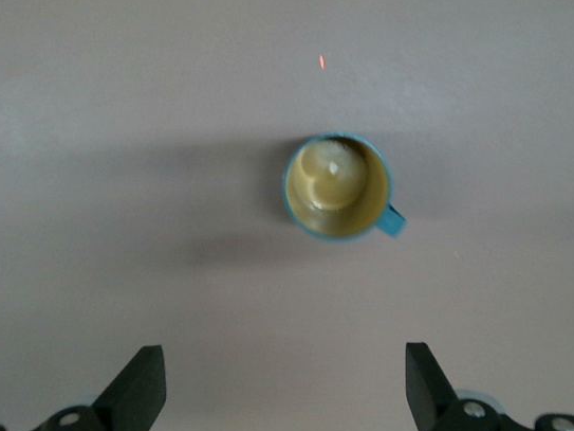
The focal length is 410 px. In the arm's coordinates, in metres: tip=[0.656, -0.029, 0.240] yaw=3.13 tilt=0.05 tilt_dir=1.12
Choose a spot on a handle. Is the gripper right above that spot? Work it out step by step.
Handle: pixel (390, 221)
Going straight down, the gripper lands at: (304, 222)
Gap right in the image ~ 0.074 m
Gap up in the image ~ 0.012 m
Image right, in the arm's axes = (cos(yaw), sin(yaw)) = (cos(3.13), sin(3.13)) = (-1.000, 0.012)
Image up, in the arm's axes = (-sin(yaw), cos(yaw)) = (-0.012, -1.000)
Move = gap right * image right + gap up * image up = 0.074 * (-1.000, 0.012) + 0.012 * (-0.012, -1.000) = (-0.074, -0.011) m
Goal = tip + move = (0.656, -0.029) + (-0.074, -0.011) = (0.582, -0.040) m
Length of the move = sqrt((-0.074)**2 + (-0.011)**2) = 0.075 m
Lined up (within 0.02 m)? 0.075 >= 0.02, so no
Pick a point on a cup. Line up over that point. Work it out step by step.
Cup: pixel (336, 183)
Going straight down, the gripper lands at: (304, 222)
Gap right in the image ~ 0.031 m
Gap up in the image ~ 0.037 m
Image right, in the arm's axes = (cos(yaw), sin(yaw)) = (cos(3.13), sin(3.13)) = (-1.000, 0.012)
Image up, in the arm's axes = (-sin(yaw), cos(yaw)) = (-0.012, -1.000)
Move = gap right * image right + gap up * image up = 0.031 * (-1.000, 0.012) + 0.037 * (-0.012, -1.000) = (-0.031, -0.037) m
Goal = tip + move = (0.656, -0.029) + (-0.031, -0.037) = (0.625, -0.066) m
Length of the move = sqrt((-0.031)**2 + (-0.037)**2) = 0.048 m
Lined up before moving (within 0.02 m)? 0.048 >= 0.02, so no
